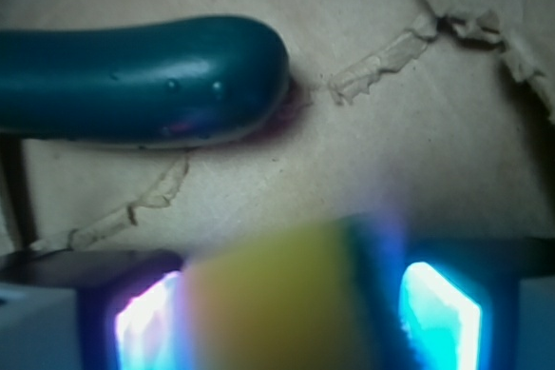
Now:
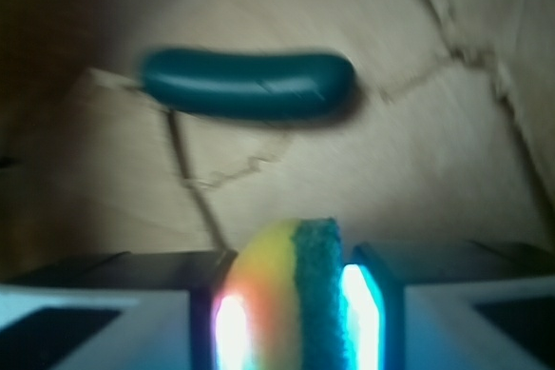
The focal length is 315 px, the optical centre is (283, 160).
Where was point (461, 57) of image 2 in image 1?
[452, 33]
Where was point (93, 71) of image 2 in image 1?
out of view
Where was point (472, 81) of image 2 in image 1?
[469, 68]
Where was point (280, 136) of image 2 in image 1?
[178, 167]
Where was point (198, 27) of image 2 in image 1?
[58, 7]
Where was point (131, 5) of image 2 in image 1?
out of view
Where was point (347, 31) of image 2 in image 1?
[275, 1]
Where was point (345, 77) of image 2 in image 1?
[266, 55]
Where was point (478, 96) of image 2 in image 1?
[479, 91]
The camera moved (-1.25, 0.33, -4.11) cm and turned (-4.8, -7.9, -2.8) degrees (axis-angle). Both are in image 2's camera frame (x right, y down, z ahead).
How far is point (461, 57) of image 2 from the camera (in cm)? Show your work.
Same point in image 1: (452, 33)
Lens distortion: too large to triangulate
Depth ≈ 9.6 cm
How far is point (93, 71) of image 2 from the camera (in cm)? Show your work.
Same point in image 1: out of view, so can't triangulate
Depth ≈ 13.1 cm
